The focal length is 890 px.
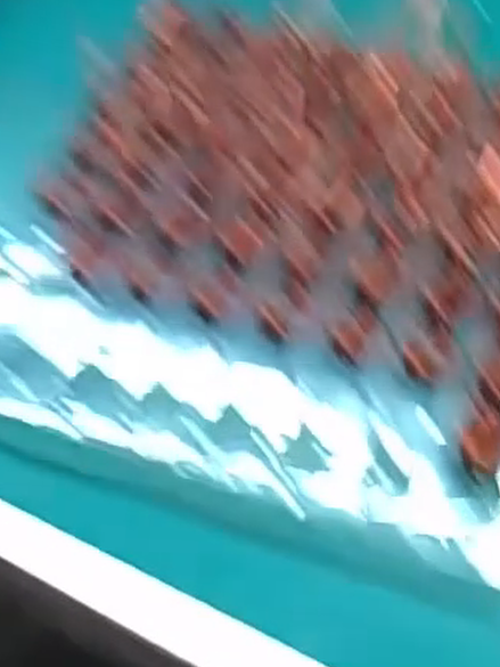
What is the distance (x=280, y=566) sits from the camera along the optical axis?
0.362 meters

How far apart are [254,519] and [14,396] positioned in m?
0.118

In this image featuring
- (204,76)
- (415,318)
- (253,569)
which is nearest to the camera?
(253,569)

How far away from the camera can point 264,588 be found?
0.363 metres

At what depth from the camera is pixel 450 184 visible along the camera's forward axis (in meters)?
0.439

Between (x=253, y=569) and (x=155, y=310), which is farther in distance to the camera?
(x=155, y=310)

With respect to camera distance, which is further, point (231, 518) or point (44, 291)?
point (44, 291)

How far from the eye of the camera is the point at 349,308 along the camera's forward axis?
40.6 cm

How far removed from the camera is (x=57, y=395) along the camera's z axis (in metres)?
0.396

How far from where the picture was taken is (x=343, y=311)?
405 millimetres

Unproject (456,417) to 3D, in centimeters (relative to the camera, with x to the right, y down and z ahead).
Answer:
(8.7, 3.6, 37.7)

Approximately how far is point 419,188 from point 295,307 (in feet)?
0.304

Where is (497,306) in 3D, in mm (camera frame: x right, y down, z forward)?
(112, -12, 401)

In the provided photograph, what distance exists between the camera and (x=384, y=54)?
0.476m

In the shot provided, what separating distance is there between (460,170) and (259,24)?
153 mm

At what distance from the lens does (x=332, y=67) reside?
1.568ft

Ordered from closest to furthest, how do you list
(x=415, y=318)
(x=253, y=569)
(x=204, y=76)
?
1. (x=253, y=569)
2. (x=415, y=318)
3. (x=204, y=76)

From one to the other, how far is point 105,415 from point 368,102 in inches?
8.44

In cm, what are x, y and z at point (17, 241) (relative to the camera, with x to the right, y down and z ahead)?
(-11.4, -4.5, 44.1)

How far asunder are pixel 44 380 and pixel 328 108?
0.204 metres

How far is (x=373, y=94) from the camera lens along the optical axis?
466 millimetres

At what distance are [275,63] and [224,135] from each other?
0.057 metres

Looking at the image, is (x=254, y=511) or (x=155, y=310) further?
(x=155, y=310)
